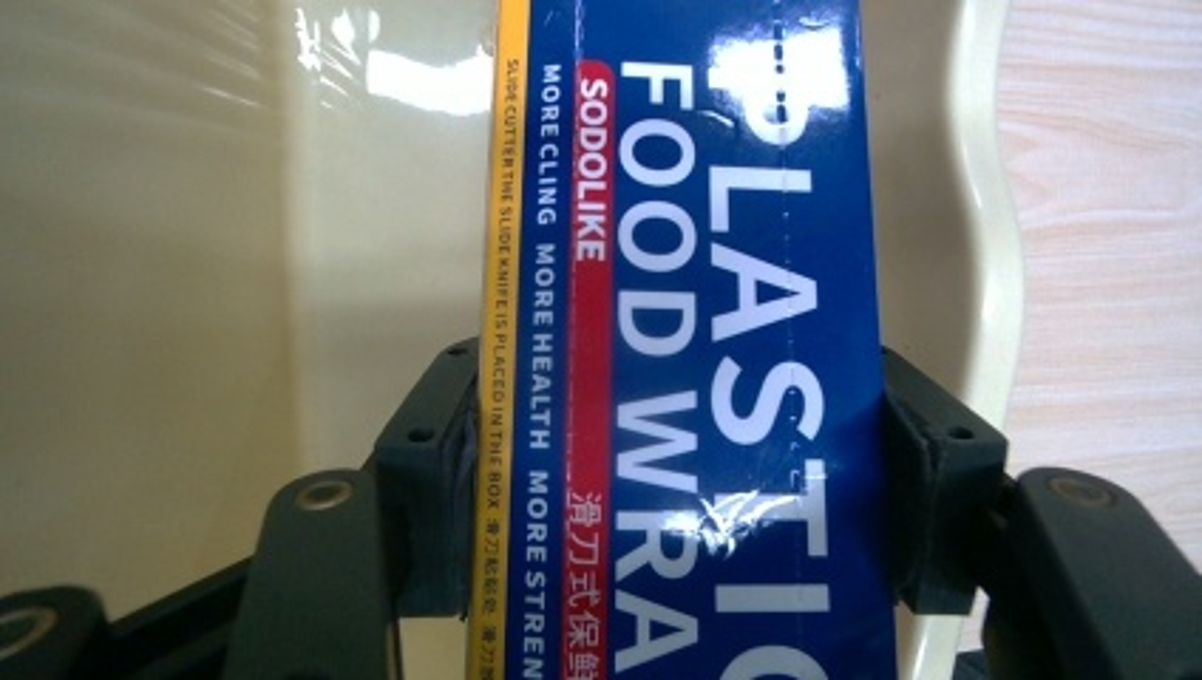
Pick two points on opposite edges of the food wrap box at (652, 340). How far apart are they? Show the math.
Physical size ≈ 4.8 cm
Edges: (517, 340), (877, 340)
Size in pixels = 877 - 517 = 360 px
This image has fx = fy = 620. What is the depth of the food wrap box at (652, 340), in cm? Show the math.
Distance from the camera = focal length · physical size / size in pixels = 620 · 4.8 / 360 = 8.3 cm
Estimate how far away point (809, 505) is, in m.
0.079
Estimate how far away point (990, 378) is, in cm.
9.5
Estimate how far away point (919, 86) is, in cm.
10.4
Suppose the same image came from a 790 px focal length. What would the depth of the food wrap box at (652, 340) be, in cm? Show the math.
Distance from the camera = focal length · physical size / size in pixels = 790 · 4.8 / 360 = 10.5 cm
